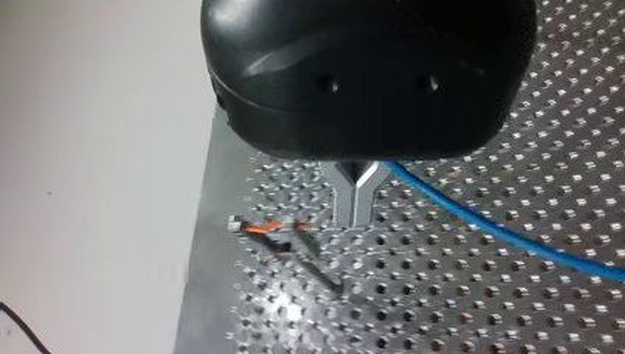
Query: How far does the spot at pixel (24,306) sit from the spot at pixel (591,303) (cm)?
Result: 51.1 cm.
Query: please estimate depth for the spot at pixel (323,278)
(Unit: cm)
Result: 32.2 cm.
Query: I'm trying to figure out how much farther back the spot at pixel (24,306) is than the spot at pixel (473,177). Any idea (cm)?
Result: 8.7 cm.
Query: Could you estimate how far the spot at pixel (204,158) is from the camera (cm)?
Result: 45.0 cm.
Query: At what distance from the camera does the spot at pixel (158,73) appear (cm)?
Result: 51.8 cm.
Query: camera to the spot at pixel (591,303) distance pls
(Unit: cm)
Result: 31.0 cm.
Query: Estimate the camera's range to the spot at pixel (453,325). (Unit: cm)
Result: 33.0 cm.
